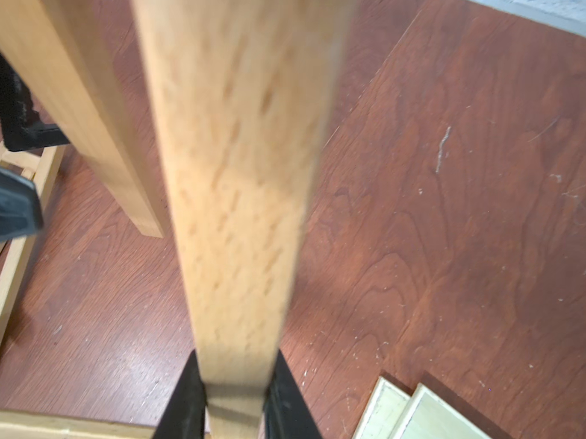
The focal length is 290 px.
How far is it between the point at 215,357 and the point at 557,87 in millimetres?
422

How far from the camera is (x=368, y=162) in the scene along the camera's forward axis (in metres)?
0.325

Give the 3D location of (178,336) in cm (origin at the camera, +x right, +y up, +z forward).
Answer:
(-11.8, -11.2, 28.4)

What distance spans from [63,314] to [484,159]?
470mm

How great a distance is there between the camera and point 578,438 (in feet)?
0.896

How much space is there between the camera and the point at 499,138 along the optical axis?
1.083ft

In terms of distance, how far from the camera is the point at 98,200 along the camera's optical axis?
31.6cm

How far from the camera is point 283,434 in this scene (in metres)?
0.066

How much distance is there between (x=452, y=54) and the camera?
0.355m

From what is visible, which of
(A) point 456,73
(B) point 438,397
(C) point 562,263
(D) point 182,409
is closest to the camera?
(D) point 182,409

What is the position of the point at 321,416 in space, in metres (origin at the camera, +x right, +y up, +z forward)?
(0.021, -0.160, 0.270)

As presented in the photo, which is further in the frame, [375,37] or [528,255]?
[375,37]

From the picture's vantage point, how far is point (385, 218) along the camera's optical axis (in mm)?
311

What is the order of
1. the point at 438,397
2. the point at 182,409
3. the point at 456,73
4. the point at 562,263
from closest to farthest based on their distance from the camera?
1. the point at 182,409
2. the point at 438,397
3. the point at 562,263
4. the point at 456,73

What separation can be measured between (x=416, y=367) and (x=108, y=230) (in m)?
0.338

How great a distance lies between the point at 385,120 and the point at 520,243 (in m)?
0.161

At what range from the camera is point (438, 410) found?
272mm

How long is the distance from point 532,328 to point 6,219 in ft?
1.200

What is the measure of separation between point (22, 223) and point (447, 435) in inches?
12.65

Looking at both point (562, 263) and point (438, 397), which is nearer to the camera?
point (438, 397)

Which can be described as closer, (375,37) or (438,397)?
(438,397)

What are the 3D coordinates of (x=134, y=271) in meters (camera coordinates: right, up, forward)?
(-0.178, -0.055, 0.298)

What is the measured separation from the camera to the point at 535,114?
336mm
